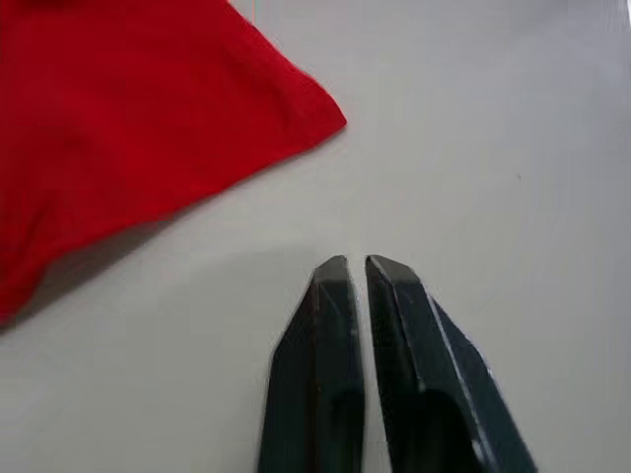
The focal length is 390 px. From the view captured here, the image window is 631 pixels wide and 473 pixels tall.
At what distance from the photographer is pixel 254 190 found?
5.22 inches

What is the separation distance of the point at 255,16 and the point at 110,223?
4.56 inches

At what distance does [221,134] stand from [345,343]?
0.341 feet

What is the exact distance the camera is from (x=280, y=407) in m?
0.06

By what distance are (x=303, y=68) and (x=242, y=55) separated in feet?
0.08

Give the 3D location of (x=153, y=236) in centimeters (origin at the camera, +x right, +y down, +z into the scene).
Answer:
(-4.9, 0.0, 11.7)

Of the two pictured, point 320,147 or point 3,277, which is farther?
point 320,147

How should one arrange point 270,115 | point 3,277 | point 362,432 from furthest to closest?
1. point 270,115
2. point 3,277
3. point 362,432

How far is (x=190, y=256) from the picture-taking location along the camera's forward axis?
0.12 meters

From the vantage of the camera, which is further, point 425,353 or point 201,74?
point 201,74

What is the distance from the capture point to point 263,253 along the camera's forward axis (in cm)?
12.1

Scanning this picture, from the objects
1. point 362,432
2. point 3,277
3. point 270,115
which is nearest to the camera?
point 362,432

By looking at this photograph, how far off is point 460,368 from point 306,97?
0.12 metres

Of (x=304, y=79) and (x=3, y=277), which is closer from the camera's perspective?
(x=3, y=277)

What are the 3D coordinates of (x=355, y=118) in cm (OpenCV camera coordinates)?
(1.6, -4.6, 15.4)

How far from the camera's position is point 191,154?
0.14 m

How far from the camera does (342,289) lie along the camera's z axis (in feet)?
0.23

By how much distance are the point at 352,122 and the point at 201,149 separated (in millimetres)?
59

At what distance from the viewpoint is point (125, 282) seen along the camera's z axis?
0.11m

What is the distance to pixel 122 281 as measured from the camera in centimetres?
11.0

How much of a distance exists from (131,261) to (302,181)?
0.200ft

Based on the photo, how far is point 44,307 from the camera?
10.4 centimetres

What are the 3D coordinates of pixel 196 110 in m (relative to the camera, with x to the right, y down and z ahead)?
(-0.044, -0.046, 0.143)
